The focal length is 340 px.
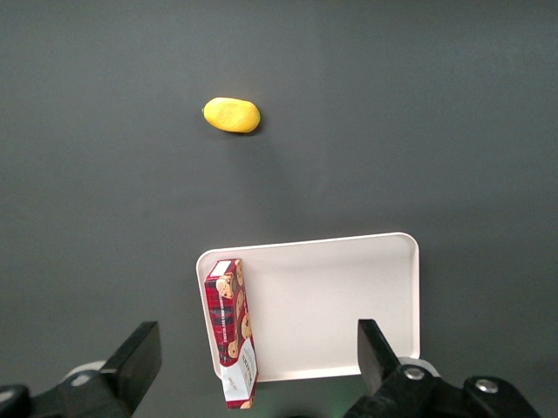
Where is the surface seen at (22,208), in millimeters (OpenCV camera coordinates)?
(-446, -9, 578)

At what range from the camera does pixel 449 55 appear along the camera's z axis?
50.7 cm

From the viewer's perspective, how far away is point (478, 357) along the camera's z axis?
621 mm

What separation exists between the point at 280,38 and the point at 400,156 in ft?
0.857

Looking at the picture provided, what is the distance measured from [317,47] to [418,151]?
0.227 metres

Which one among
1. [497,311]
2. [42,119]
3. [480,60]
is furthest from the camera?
[497,311]

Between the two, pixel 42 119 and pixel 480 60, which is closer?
pixel 480 60

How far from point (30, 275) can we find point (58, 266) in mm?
57

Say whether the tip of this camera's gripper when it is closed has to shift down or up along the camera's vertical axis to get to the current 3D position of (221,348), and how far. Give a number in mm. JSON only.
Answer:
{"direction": "down", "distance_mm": 159}

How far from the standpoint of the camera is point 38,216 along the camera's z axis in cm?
58.0

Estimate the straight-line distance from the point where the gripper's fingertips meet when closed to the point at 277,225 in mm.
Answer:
412

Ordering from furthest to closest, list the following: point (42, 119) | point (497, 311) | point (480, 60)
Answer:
point (497, 311) > point (42, 119) > point (480, 60)

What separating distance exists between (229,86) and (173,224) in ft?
0.805

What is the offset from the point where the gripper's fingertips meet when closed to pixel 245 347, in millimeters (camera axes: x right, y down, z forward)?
(-50, 178, 419)

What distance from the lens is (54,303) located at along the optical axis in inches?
24.27

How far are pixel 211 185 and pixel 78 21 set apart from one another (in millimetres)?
315

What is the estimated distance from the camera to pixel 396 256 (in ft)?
1.891

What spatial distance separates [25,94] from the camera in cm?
53.5

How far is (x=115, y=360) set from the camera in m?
0.115

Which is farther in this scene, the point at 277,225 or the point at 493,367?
the point at 493,367

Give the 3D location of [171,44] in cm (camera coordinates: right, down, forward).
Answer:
(-16.8, -25.8, 51.3)

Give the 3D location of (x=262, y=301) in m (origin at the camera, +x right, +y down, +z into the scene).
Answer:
(-0.033, 0.158, 0.604)

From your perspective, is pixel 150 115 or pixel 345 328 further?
pixel 345 328

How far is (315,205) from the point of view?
56.4cm

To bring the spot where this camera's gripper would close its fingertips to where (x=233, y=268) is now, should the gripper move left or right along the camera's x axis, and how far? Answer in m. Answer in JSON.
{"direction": "left", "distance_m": 0.066}

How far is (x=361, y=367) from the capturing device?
14.2 cm

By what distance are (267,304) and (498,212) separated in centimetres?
42.2
